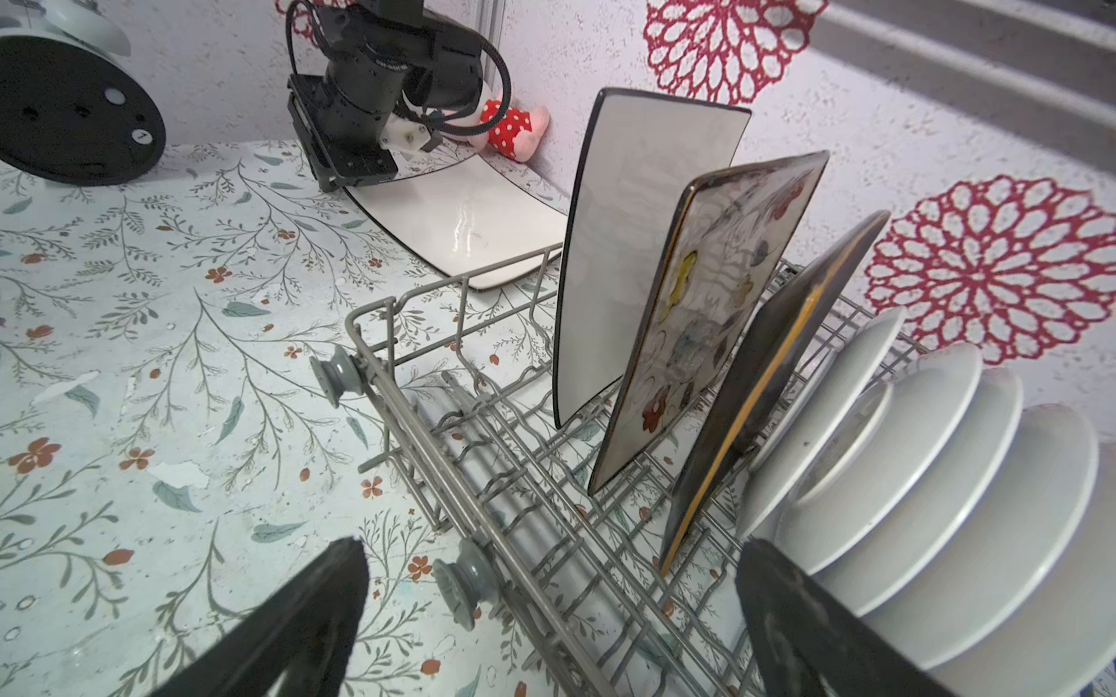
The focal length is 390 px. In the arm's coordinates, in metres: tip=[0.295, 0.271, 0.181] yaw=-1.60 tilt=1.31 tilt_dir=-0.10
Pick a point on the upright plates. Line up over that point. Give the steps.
Upright plates: pixel (712, 313)
Where the gripper would land: (471, 691)
Offset right in the image ~ 0.133 m
Offset up in the image ~ 0.182 m
Image right, in the arm's axes = (cos(yaw), sin(yaw)) = (cos(-1.60), sin(-1.60)) = (-0.029, -1.000)
Image up, in the arm's axes = (-sin(yaw), cos(yaw)) = (1.000, -0.029)
Move = offset right * image right + offset up * image up = 0.133 * (-0.029, -1.000) + 0.182 * (1.000, -0.029) = (0.178, -0.138) m
Goal = tip + move = (0.295, 0.271) + (0.178, -0.138) = (0.473, 0.133) m
Distance to move = sqrt(0.178**2 + (-0.138)**2) = 0.225 m
Lined up to begin with (within 0.02 m)? 0.225 >= 0.02, so no
